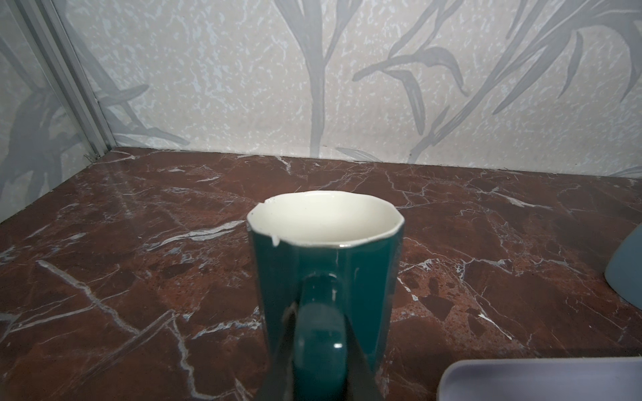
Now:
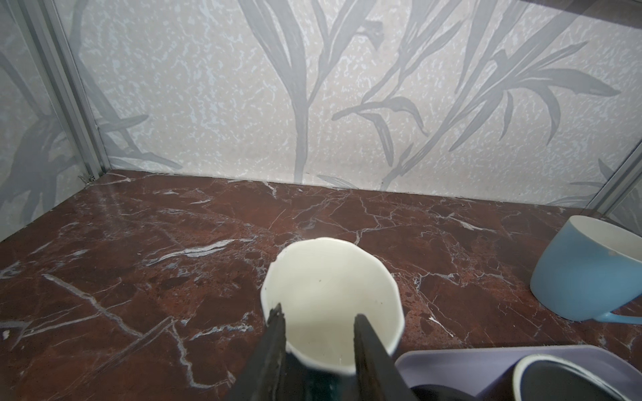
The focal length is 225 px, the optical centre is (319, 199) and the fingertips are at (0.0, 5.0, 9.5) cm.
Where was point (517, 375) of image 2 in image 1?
out of view
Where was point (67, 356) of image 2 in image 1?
[55, 355]
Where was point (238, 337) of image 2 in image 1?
[248, 336]
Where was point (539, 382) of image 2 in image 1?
out of view
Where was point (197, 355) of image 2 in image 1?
[200, 357]
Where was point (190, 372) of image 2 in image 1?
[191, 379]
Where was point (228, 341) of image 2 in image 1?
[236, 341]
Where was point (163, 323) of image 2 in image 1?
[163, 317]
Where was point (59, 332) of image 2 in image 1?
[48, 327]
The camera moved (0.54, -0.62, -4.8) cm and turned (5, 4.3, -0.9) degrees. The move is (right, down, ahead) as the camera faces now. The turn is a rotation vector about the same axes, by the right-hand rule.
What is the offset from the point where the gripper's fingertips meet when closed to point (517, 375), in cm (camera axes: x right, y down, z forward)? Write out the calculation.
In image 1: out of view, so can't triangulate
Estimated depth ≈ 12.4 cm
Right of the camera ≈ 10.9 cm
Down from the camera ≈ 9.1 cm
Offset = (right, down, depth) − fingertips = (10.9, 9.1, 12.4) − (0.0, 5.0, 9.5) = (10.9, 4.1, 2.9) cm
If I closed now, would that point be between the fingertips? no
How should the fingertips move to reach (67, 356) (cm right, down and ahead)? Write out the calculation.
In image 1: (55, 355)
Lens distortion: small
Without the rotation = (55, 355) rotated by (-5, -4.3, 0.9) degrees = (-15, 400)
Shift in x = -15 − 67 = -82 px
Pixels from centre = -15 − 319 = -334 px
Depth = (focal length × move right − pixels from centre × move ahead) ÷ shift = (225 × 0.54 − (-334) × (-4.8)) ÷ (-82) = (121.5 − 1603.2) ÷ (-82) = -1481.7 ÷ (-82) = 18.1 cm
Right of the camera ≈ -20.3 cm
Down from the camera ≈ 11.9 cm
Offset = (right, down, depth) − fingertips = (-20.3, 11.9, 18.1) − (0.0, 5.0, 9.5) = (-20.3, 6.9, 8.6) cm
If I closed now, would that point be between the fingertips? no
